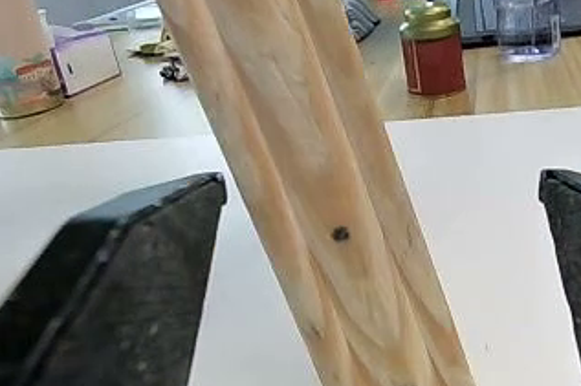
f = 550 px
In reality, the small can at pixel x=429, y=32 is 4.9 centimetres wide.
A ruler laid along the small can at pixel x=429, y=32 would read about 7.6 centimetres.
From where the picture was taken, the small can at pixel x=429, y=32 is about 46.8 centimetres away.
